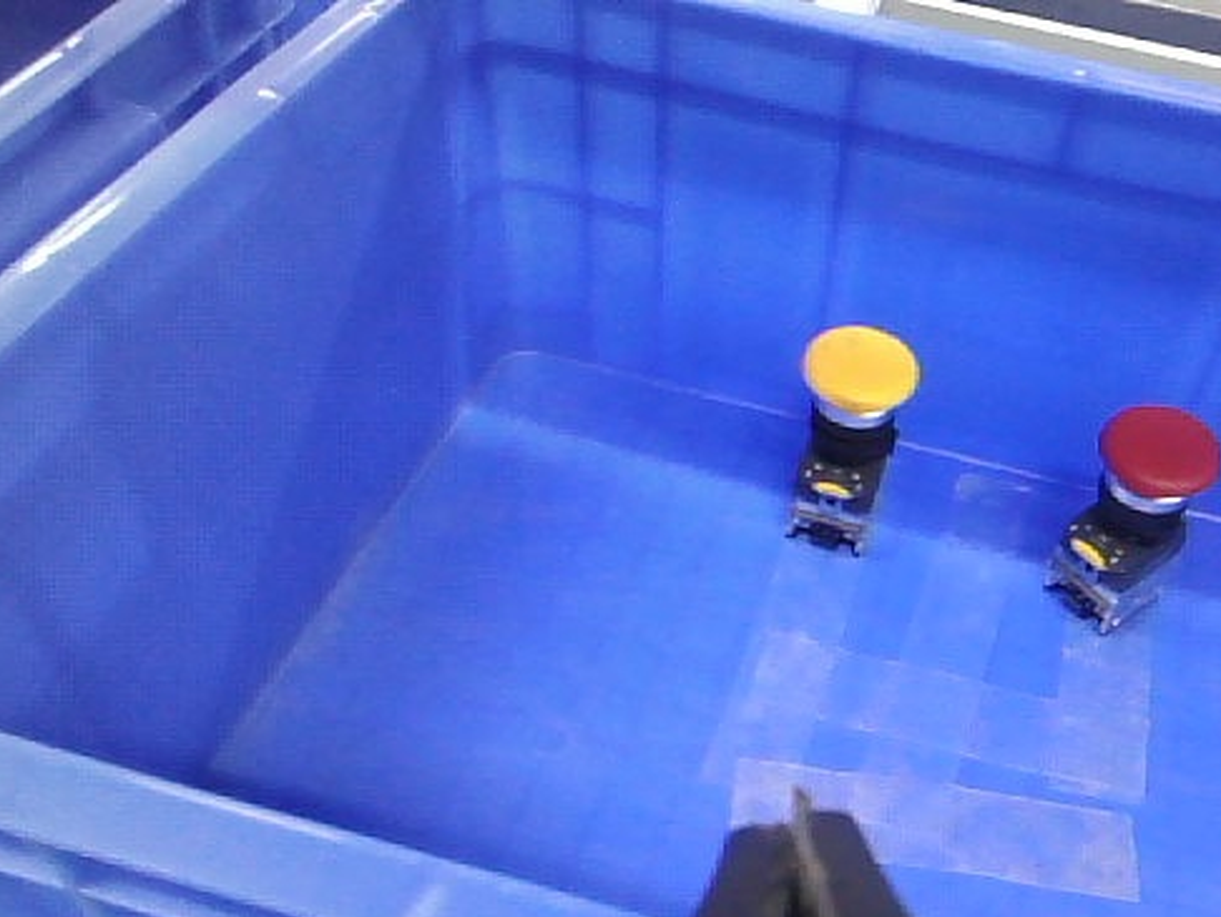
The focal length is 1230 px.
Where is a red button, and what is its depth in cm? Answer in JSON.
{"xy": [1161, 450], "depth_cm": 39.4}
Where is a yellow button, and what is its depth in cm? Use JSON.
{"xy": [860, 370], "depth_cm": 40.6}
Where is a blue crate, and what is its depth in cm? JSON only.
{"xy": [408, 634], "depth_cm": 41.5}
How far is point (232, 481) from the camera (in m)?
0.347
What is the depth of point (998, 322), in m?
0.444
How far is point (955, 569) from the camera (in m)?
0.458
